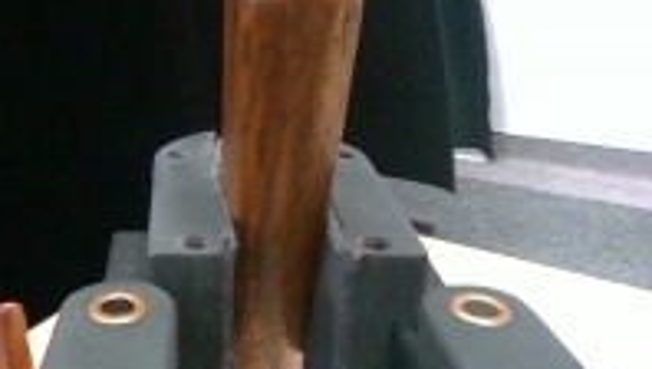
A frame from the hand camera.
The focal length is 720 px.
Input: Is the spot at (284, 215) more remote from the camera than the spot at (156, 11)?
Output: No
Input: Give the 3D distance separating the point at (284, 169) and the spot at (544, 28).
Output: About 194 centimeters
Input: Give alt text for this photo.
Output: A brown wooden-looking piece between the dark grey jaws of a gripper, against a black background.
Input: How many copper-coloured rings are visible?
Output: Two
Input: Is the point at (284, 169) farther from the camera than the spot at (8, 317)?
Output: No
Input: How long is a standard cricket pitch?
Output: 22 yards, about 20 metres
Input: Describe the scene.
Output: A brown, wood-like piece stands upright between two dark grey gripper jaws with small holes in them. Behind it is a large black area, with a grey floor and a white surface to the right. A pale surface lies below, and a bit of something reddish-brown shows at the lower left edge.
